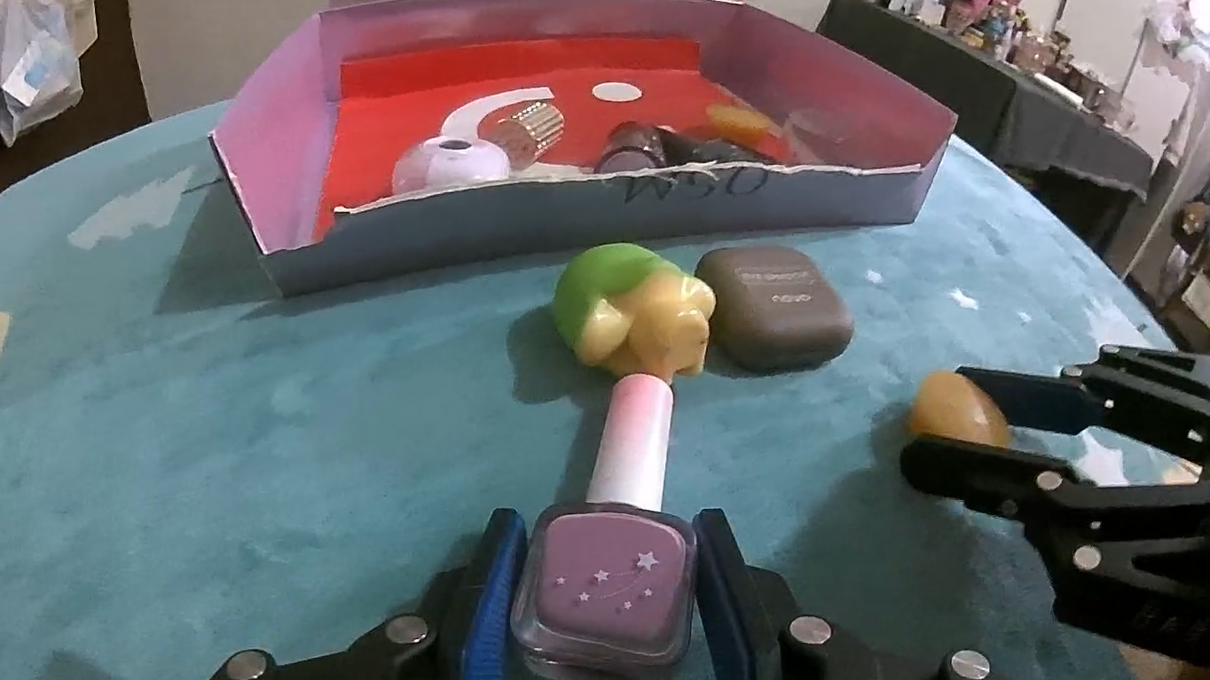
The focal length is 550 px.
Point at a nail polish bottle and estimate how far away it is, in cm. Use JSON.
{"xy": [601, 610], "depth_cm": 9.6}
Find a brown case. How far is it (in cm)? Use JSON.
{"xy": [779, 314], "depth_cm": 16.4}
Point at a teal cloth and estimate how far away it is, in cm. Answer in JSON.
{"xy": [188, 465], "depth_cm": 12.5}
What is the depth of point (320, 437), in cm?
13.8
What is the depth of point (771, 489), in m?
0.142
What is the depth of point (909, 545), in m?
0.132
